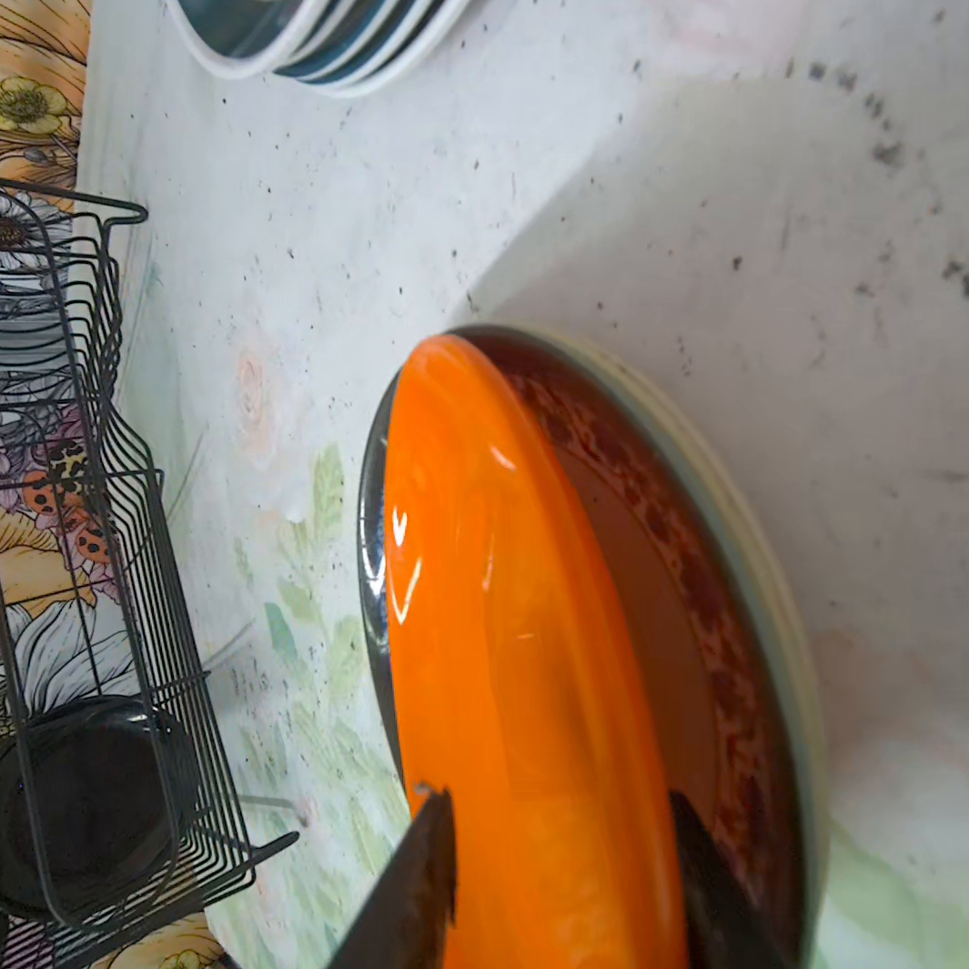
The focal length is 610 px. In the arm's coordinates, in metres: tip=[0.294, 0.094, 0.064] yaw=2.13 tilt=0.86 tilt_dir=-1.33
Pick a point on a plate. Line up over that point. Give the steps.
Plate: at (244, 30)
Going straight down, the gripper lands at: (731, 691)
Error right in the picture ~ -0.126 m
Error up in the picture ~ 0.141 m
Picture right, in the arm's axes = (cos(yaw), sin(yaw)) = (cos(2.13), sin(2.13)) = (-0.531, 0.848)
Picture up, in the arm's axes = (-sin(yaw), cos(yaw)) = (-0.848, -0.531)
Move = error right * picture right + error up * picture up = -0.126 * (-0.531, 0.848) + 0.141 * (-0.848, -0.531) = (-0.053, -0.182) m
New position = tip + move = (0.294, 0.094) + (-0.053, -0.182) = (0.241, -0.088) m
Distance to move = sqrt((-0.053)**2 + (-0.182)**2) = 0.190 m
Already lined up (within 0.02 m)? 0.190 >= 0.02, so no
